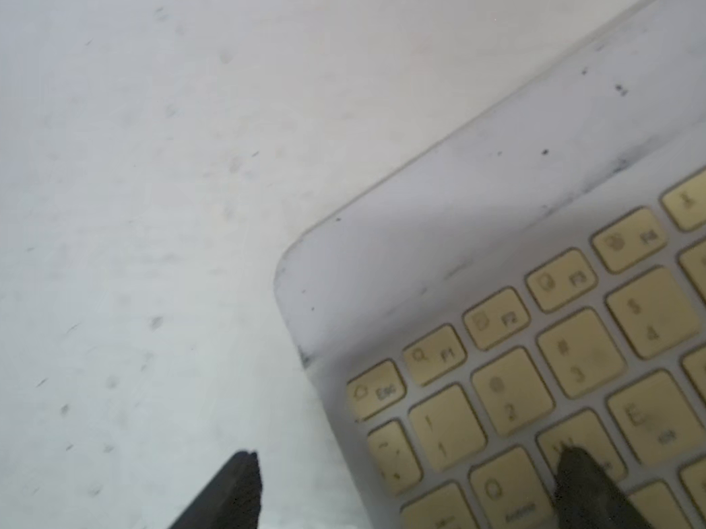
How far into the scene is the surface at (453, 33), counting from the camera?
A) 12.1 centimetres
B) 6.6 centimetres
A) 12.1 centimetres
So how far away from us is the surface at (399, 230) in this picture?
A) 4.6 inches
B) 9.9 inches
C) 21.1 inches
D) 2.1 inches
A) 4.6 inches
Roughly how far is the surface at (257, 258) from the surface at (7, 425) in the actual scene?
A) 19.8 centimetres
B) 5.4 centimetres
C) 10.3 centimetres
C) 10.3 centimetres
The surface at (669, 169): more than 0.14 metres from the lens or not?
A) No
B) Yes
A) No
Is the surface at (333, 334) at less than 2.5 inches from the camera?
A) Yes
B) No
B) No
